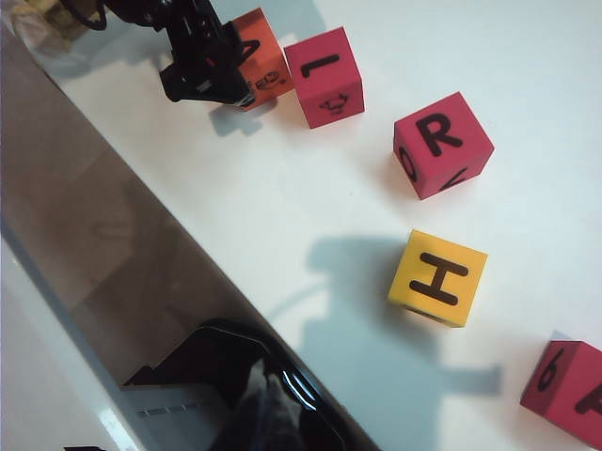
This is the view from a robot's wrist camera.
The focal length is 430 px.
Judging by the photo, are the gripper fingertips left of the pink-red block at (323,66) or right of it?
left

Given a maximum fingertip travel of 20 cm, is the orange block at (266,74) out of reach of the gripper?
Yes

